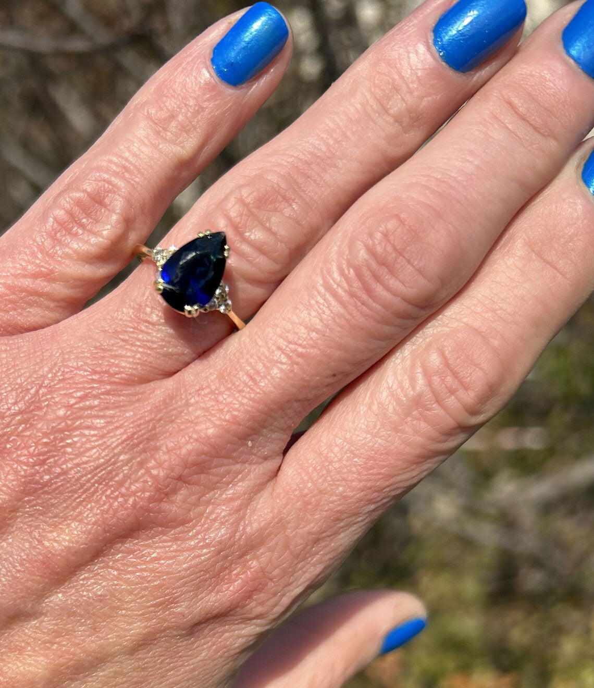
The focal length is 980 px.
> How far is the spot at (490, 274) away from the spot at (106, 250), in inches? Round it.
Approx. 2 in
> What distance is the ring seen at (194, 275) from the camera at, in inches? Round it.
Approx. 5 in
> Work out how far the spot at (177, 285) is from the camera's viewpoint. I need it in inches. Round it.
Approx. 5 in
> Tell me how far into the scene the spot at (106, 250) sits, measured from the camera. I need it in inches. Round it.
Approx. 6 in
> Give me the range from the camera to the spot at (190, 257). I need it in inches. Round it.
Approx. 5 in
> Is the spot at (490, 274) out past 2.5 in from the camera?
Yes
